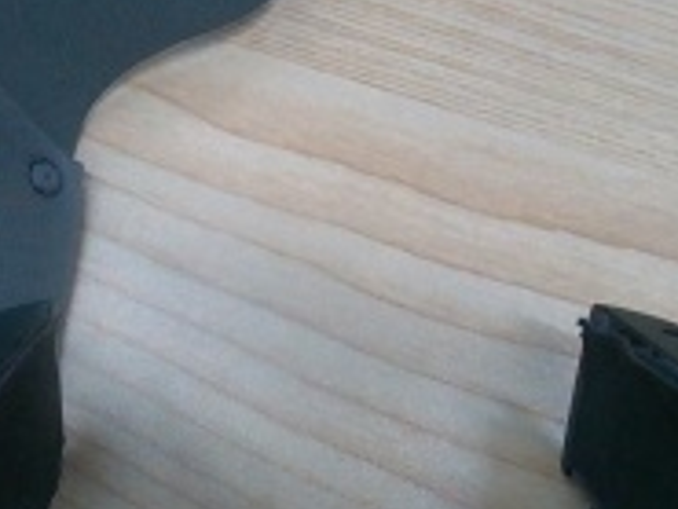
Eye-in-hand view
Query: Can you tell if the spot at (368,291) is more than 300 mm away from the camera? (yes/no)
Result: No.
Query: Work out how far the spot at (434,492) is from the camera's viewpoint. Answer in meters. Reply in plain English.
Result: The camera is separated from the spot at (434,492) by 0.105 m.
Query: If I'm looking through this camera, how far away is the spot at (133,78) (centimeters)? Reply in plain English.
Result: From where the picture was taken, the spot at (133,78) is about 14.0 cm away.
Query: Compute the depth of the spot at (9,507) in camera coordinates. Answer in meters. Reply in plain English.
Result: From where the picture was taken, the spot at (9,507) is about 0.071 m away.
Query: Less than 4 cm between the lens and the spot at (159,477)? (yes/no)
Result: No.
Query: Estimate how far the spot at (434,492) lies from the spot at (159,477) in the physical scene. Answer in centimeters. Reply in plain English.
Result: distance from the spot at (159,477) to the spot at (434,492) is roughly 3.6 cm
